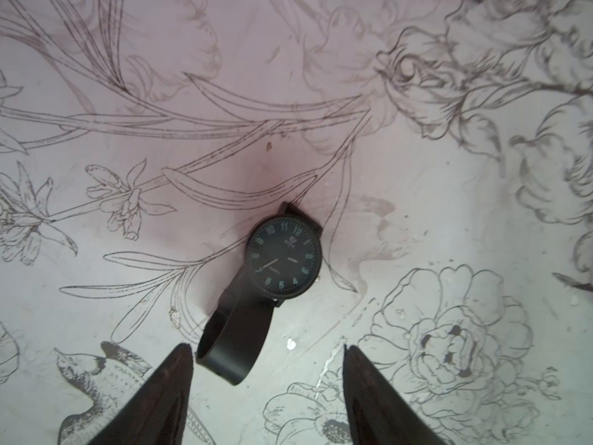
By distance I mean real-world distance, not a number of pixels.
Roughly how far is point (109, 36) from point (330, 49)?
105 mm

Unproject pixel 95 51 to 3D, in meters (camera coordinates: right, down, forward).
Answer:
(-0.094, -0.075, 0.105)

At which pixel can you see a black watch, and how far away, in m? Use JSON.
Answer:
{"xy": [285, 258], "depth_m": 0.121}

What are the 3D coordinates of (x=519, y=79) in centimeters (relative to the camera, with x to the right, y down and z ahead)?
(11.5, -7.0, 14.3)

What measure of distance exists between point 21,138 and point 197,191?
0.282 ft

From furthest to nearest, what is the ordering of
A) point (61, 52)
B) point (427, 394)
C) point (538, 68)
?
point (427, 394)
point (538, 68)
point (61, 52)

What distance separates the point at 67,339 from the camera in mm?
124

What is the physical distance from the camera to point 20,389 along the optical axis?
0.407ft

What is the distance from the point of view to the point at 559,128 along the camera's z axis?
15.2 centimetres

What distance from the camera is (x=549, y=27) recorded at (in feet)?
0.463

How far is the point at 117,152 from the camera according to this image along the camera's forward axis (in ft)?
0.373

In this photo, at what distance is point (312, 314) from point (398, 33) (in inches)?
5.67

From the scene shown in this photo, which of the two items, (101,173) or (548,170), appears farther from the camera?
(548,170)

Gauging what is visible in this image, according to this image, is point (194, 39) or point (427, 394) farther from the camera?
point (427, 394)

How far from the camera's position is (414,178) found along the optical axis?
143mm

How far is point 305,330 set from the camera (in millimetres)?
147

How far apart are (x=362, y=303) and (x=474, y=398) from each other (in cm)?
10.0

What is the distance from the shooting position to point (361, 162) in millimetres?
136
